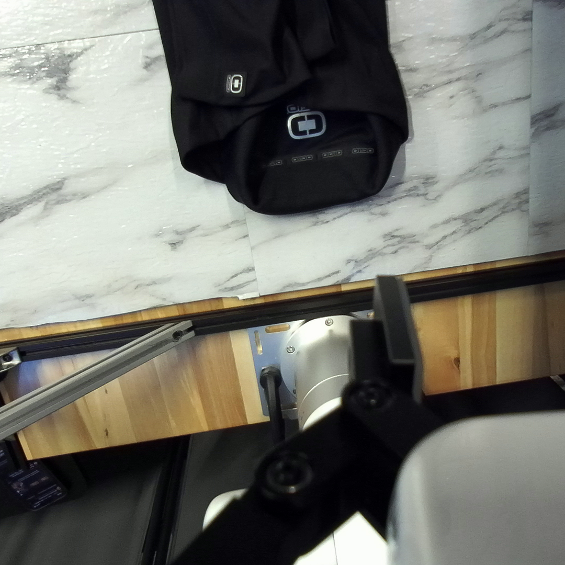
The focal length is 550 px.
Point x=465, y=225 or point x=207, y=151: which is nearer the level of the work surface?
point x=465, y=225

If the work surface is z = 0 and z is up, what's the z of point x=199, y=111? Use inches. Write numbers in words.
one inch

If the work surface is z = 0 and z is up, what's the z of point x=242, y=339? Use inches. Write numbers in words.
zero inches

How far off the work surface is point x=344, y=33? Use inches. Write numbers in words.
one inch

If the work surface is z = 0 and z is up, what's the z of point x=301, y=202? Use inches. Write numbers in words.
one inch

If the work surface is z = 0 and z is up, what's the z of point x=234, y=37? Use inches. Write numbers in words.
one inch

